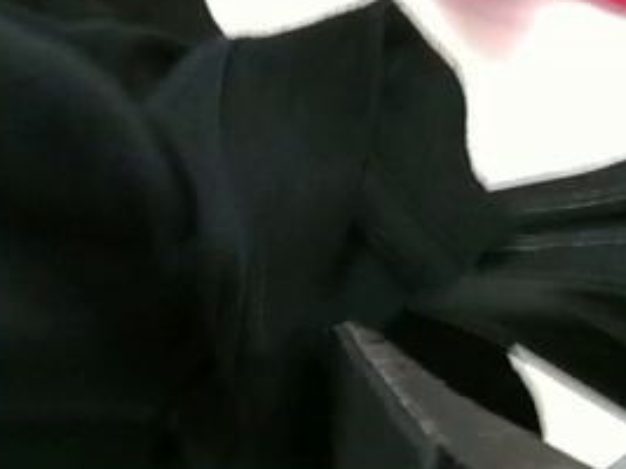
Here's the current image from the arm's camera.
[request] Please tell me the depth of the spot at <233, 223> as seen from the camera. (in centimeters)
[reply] The camera sees the spot at <233, 223> at a depth of 14.9 cm.
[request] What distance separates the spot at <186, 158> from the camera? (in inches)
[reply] From the viewpoint of this photo, the spot at <186, 158> is 6.2 in away.
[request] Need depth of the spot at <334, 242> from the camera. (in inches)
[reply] The spot at <334, 242> sits 6.0 in from the camera.
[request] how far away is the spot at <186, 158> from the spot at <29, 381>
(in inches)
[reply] Measured point to point, the spot at <29, 381> and the spot at <186, 158> are 3.2 in apart.
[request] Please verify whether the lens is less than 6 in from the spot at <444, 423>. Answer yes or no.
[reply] yes
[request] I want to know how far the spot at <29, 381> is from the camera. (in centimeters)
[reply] In this image, the depth of the spot at <29, 381> is roughly 20.5 cm.
